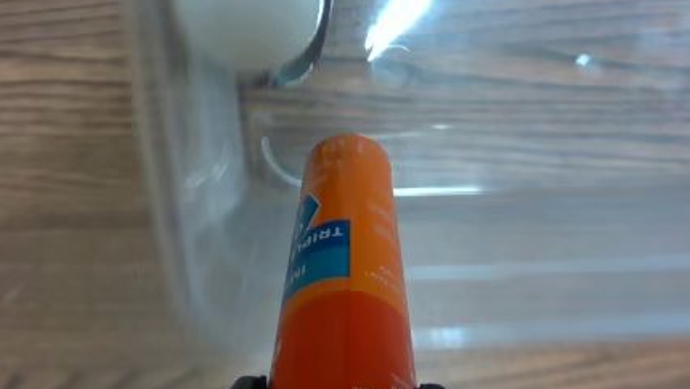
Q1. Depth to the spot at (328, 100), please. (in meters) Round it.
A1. Depth: 0.23m.

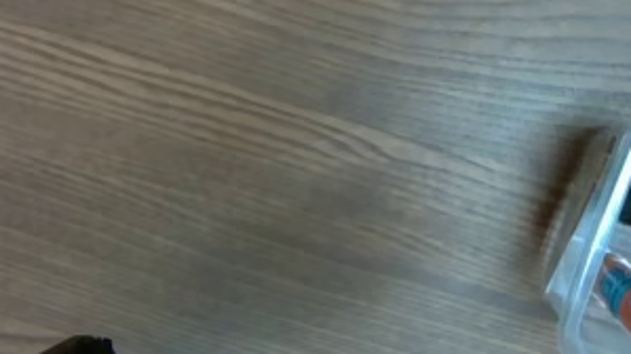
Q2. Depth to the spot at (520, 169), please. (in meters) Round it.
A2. Depth: 0.39m.

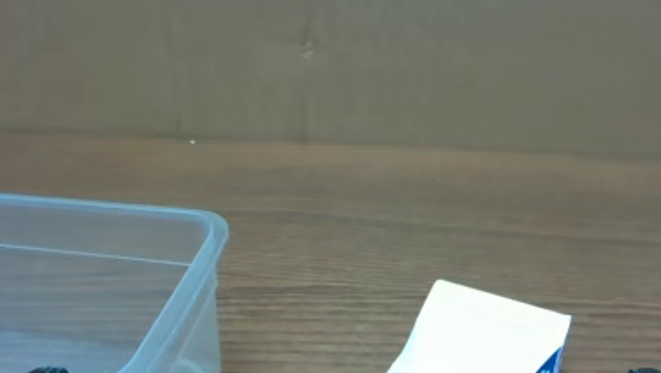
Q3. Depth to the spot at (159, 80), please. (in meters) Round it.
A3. Depth: 0.64m.

